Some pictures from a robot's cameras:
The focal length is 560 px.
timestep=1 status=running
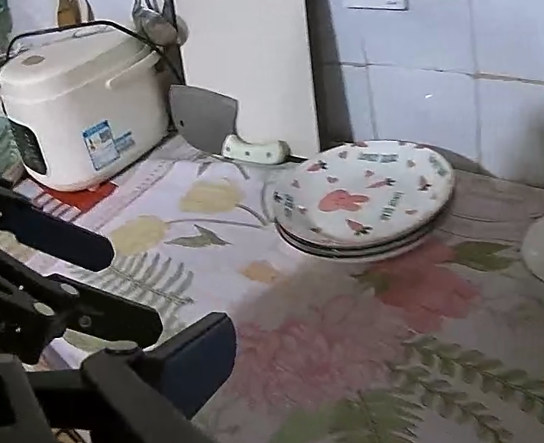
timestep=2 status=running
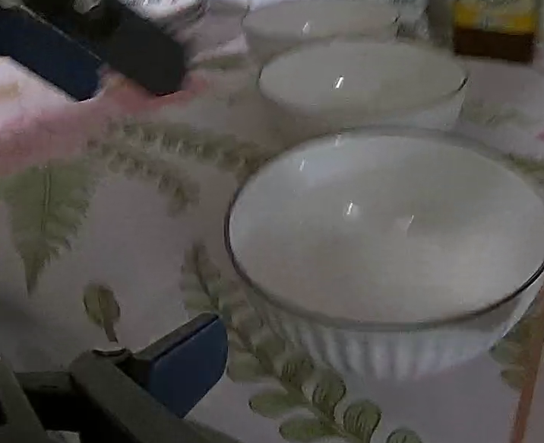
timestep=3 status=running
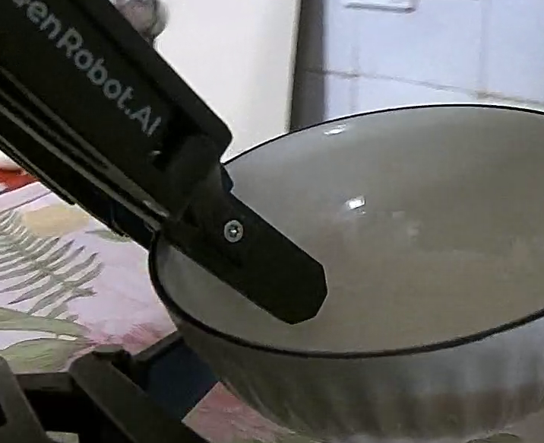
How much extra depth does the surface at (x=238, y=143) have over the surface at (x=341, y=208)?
52.3cm
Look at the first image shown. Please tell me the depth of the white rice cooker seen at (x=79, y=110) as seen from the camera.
80.5cm
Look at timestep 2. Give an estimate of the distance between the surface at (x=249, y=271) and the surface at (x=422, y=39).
40.3cm
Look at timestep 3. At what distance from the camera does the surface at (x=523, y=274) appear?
13.1cm
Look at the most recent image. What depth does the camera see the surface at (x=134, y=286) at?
47.5cm
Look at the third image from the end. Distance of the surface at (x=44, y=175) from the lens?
86.7cm
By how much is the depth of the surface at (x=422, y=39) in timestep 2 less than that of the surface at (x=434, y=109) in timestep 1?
15.8cm
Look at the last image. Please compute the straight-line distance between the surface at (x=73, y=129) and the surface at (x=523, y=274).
10.8cm
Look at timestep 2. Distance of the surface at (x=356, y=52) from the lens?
36.0cm
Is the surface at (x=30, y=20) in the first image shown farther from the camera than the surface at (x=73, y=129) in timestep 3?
yes
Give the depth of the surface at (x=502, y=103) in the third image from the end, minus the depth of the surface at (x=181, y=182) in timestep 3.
48.4cm
